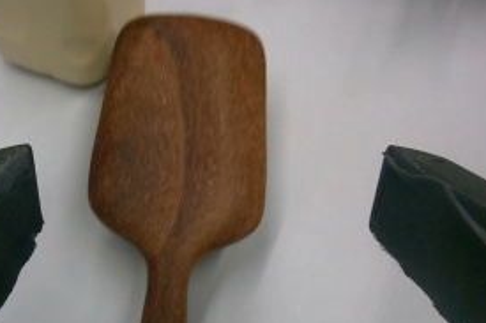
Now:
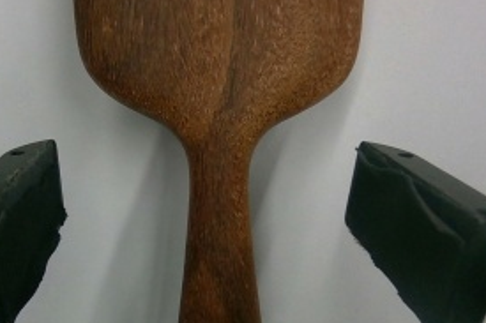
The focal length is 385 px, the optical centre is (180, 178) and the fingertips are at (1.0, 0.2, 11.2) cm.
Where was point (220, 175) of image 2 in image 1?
[167, 280]
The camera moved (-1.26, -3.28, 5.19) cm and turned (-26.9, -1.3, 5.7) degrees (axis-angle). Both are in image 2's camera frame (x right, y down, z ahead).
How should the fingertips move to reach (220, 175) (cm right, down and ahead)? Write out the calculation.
Match in image 1: (167, 280)
Lens distortion: small
Without the rotation = (167, 280) rotated by (26.9, 1.3, -5.7) degrees = (177, 96)
Shift in y = 96 - 175 = -79 px
Pixels from centre = 96 - 178 = -82 px
Depth = (focal length × move down - pixels from centre × move ahead) / shift = (385 × (-3.28) - (-82) × 5.19) / (-79) = (-1262.8 - (-425.58)) / (-79) = -837.22 / (-79) = 10.6 cm
Right of the camera = (x - centre x) × depth / focal length = (220 - 180) × 10.6 / 385 = 1.1 cm
Down from the camera = (y - centre y) × depth / focal length = (175 - 178) × 10.6 / 385 = -0.1 cm
Offset = (right, down, depth) - fingertips = (1.1, -0.1, 10.6) - (1.0, 0.2, 11.2) = (0.1, -0.3, -0.6) cm
Between the fingers? yes
